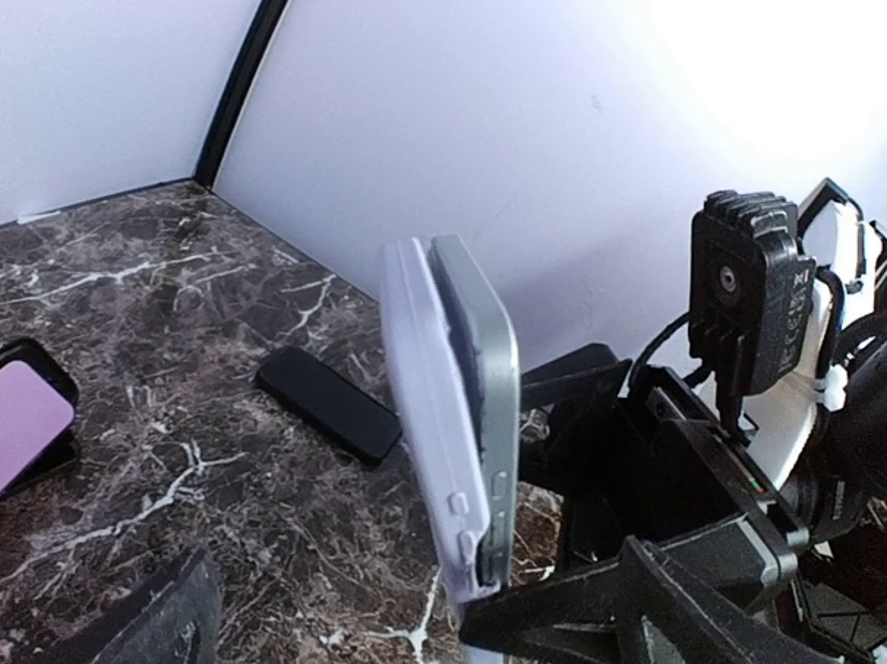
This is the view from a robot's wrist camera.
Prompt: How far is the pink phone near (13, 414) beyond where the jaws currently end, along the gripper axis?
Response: 15.1 centimeters

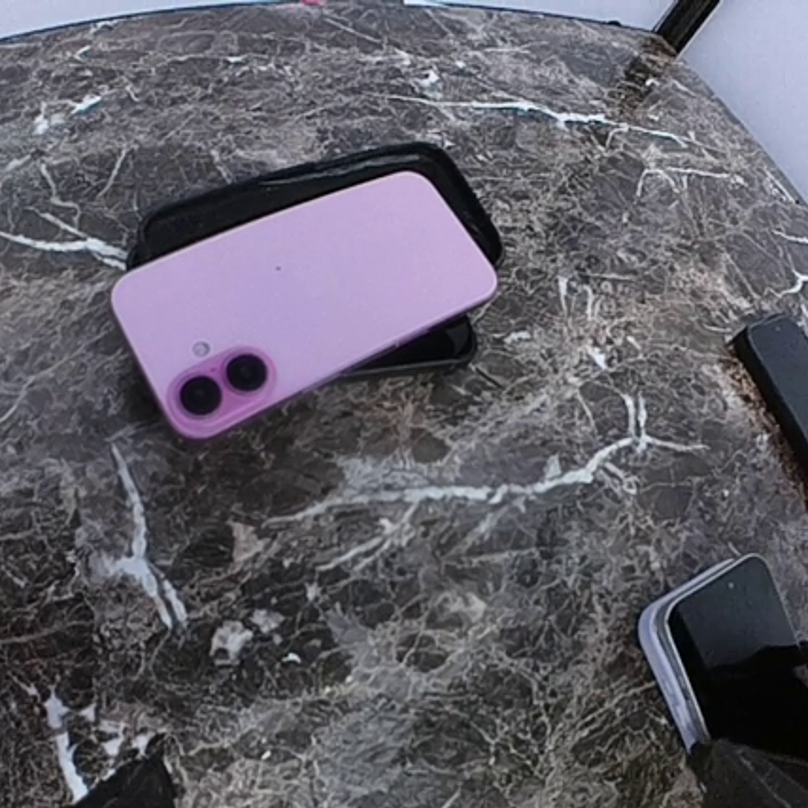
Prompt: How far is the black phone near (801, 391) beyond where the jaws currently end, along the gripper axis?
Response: 28.8 centimeters

